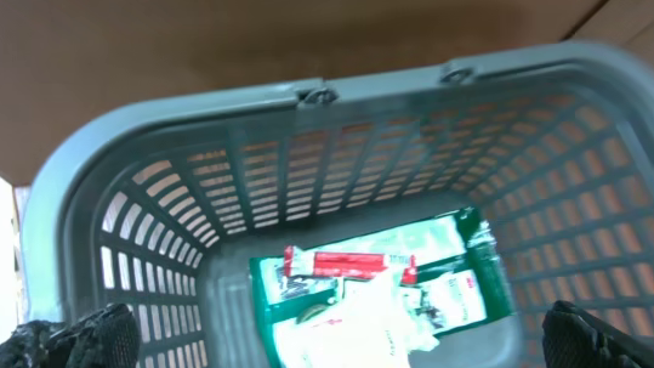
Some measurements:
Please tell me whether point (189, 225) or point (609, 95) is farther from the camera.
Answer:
point (189, 225)
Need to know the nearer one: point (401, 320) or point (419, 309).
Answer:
point (401, 320)
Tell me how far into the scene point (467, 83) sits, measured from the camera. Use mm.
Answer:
255 mm
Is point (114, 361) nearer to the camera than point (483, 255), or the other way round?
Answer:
point (114, 361)
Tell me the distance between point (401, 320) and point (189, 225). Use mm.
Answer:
201 mm
